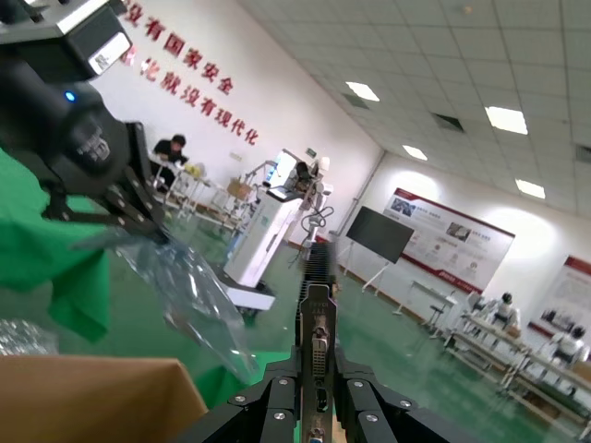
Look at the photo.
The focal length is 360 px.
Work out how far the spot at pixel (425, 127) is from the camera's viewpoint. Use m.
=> Roughly 7.24 m.
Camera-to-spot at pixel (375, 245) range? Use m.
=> Roughly 7.95 m.
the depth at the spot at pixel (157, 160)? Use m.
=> Roughly 6.20 m.
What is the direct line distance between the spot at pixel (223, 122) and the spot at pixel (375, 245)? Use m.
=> Roughly 4.10 m.
